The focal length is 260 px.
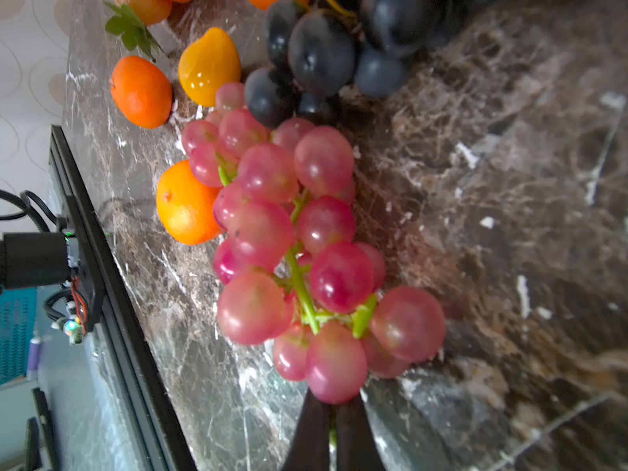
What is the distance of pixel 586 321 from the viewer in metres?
0.06

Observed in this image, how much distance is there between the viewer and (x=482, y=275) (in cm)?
7.4

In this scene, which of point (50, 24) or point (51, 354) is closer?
point (50, 24)

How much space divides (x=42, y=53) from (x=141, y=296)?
48.7 centimetres

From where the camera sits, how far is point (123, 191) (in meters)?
0.28

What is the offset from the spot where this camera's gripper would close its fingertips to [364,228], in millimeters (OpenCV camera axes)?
(13, -52, 5)

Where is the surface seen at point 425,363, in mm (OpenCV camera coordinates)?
(37, 40, 85)

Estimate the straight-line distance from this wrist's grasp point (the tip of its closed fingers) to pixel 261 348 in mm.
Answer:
58

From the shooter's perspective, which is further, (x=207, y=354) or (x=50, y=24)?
(x=50, y=24)

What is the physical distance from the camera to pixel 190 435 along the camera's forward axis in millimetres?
196

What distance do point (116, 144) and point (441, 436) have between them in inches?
14.03

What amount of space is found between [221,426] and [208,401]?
0.058 feet

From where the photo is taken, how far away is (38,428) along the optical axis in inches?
22.30

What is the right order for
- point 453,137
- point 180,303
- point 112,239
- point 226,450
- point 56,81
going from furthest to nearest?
point 56,81 > point 112,239 > point 180,303 > point 226,450 > point 453,137

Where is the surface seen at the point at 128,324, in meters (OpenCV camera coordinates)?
(-0.185, 0.083, 0.281)

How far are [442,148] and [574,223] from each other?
3.9 cm

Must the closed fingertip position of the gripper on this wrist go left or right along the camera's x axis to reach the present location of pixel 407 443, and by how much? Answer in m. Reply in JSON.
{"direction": "right", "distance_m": 0.026}

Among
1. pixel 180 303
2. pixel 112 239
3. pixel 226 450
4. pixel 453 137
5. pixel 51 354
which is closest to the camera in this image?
pixel 453 137

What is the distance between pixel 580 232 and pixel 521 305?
0.02 m

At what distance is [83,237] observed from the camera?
353mm

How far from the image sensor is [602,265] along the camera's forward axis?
0.188ft

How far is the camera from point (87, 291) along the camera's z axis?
329 millimetres

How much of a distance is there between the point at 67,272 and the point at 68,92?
11.41 inches

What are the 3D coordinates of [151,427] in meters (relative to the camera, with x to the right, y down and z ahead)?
(-0.138, 0.155, 0.240)

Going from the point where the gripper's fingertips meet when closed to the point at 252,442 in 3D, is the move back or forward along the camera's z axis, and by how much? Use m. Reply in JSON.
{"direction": "forward", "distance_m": 0.054}

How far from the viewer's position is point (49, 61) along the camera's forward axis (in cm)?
47.6

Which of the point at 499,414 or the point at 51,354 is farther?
the point at 51,354
